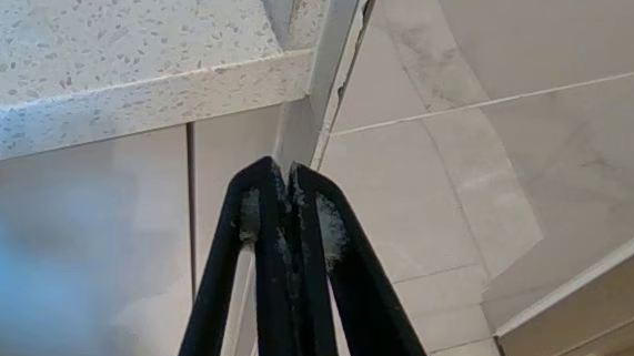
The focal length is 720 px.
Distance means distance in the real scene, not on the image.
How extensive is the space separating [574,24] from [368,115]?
0.094 meters

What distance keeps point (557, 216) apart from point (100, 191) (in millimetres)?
385

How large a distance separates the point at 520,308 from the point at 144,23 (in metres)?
0.787

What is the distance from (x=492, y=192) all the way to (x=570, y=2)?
218mm

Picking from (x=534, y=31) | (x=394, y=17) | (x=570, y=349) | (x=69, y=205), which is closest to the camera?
(x=394, y=17)

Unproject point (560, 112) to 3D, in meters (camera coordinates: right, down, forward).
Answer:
(0.129, -0.034, 0.414)

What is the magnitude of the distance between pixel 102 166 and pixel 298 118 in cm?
10.9

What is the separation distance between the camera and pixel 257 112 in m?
0.372

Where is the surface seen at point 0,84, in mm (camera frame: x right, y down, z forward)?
(-130, -38, 283)

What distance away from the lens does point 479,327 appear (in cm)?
101.3

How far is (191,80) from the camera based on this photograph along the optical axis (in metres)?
0.301

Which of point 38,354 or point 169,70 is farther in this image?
point 38,354

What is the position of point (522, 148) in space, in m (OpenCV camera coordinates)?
(0.119, -0.017, 0.448)

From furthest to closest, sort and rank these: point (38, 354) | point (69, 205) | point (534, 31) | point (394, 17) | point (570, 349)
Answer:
1. point (570, 349)
2. point (38, 354)
3. point (69, 205)
4. point (534, 31)
5. point (394, 17)

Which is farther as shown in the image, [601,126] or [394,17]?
[601,126]

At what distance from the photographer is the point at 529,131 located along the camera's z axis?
42.3cm

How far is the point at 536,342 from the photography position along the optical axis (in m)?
1.017

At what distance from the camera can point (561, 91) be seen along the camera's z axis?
0.388 meters

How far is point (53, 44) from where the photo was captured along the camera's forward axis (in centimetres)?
29.4

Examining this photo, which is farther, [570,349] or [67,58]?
[570,349]

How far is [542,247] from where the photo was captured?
70.1cm

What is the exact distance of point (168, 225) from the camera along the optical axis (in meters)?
0.483

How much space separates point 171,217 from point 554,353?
27.12 inches
